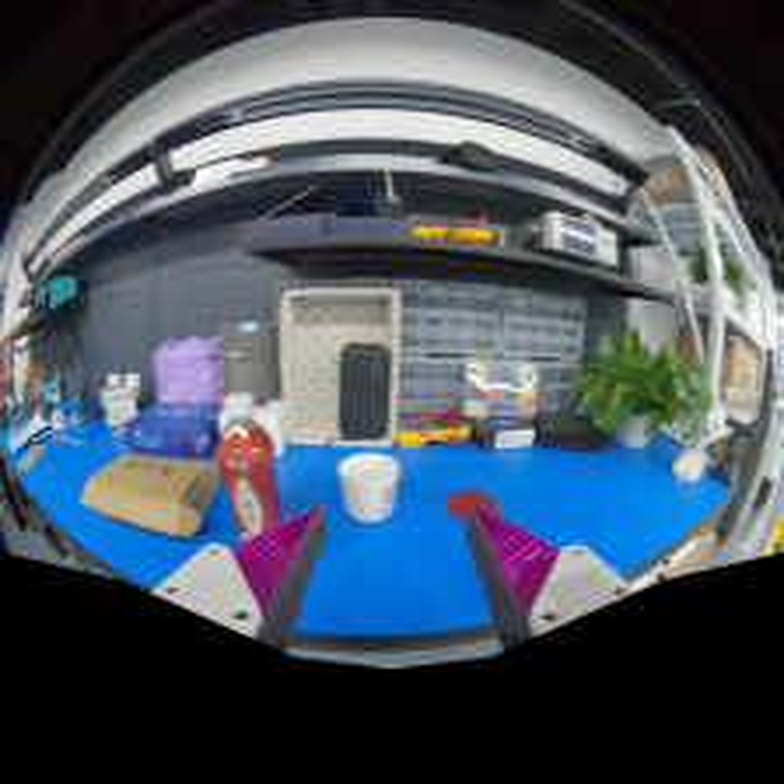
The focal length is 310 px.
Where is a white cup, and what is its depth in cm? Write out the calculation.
Position in the image: (369, 488)
Opposite edges: (341, 488), (397, 488)
Size in the image = 397 - 341 = 56 px
Real size ~ 8.0 cm
Depth = focal length * real size / size in the image = 310 * 8.0 / 56 = 44.3 cm
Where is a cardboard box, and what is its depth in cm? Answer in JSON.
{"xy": [148, 495], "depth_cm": 31.7}
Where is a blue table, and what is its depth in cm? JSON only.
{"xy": [386, 579], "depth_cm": 32.3}
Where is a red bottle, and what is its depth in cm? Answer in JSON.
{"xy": [246, 470], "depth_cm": 27.6}
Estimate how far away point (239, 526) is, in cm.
30.1
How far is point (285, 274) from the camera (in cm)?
83.8
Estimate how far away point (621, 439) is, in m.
0.69
